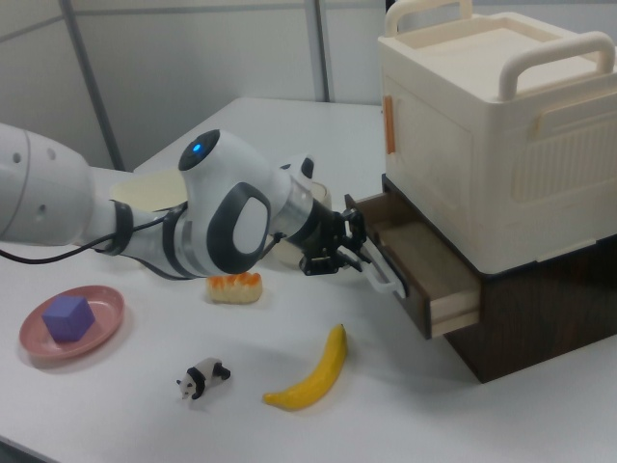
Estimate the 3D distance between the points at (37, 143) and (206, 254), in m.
0.228
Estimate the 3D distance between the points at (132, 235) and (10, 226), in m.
0.210
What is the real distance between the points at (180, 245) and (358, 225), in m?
0.289
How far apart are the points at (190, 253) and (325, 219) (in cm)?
21.4
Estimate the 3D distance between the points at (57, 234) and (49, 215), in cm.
2.6
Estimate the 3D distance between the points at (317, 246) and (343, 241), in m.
0.058
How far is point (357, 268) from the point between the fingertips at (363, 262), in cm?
2.1
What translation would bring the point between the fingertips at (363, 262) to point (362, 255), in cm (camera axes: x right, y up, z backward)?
-0.6, 1.4, 2.7
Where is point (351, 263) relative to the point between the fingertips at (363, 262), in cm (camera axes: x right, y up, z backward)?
-2.2, 0.0, 2.6
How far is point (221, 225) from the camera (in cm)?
68.9
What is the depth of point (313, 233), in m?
0.828
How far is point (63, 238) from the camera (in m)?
0.568
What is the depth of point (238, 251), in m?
0.696
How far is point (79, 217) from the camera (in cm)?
56.4
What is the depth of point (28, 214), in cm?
52.6
